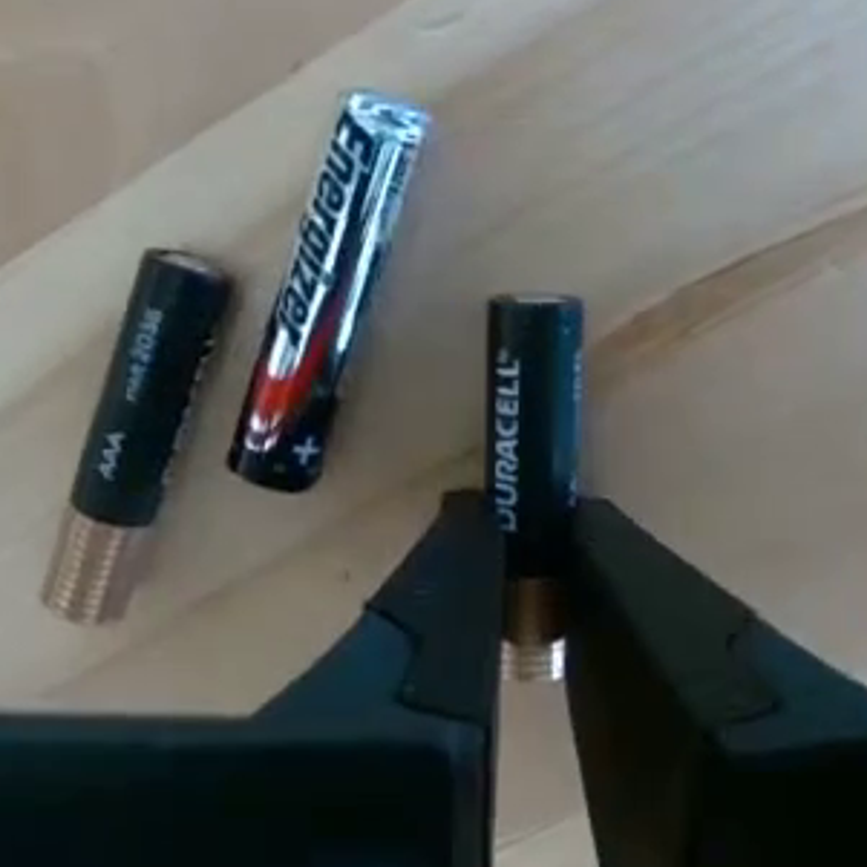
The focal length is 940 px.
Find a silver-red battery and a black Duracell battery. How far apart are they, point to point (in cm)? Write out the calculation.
Silver-red battery: at (332, 286), depth ≈ 9.5 cm
Black Duracell battery: at (534, 427), depth ≈ 9.7 cm
Gap in the image plane ≈ 2.5 cm
Depth gap = 9.7 - 9.5 = 0.2 cm
Total distance = √(gap in the image plane² + depth gap²) = √(2.5² + 0.2²) = 2.5 cm
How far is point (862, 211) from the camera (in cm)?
9.8
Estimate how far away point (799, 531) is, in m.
0.11
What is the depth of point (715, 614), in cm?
7.4
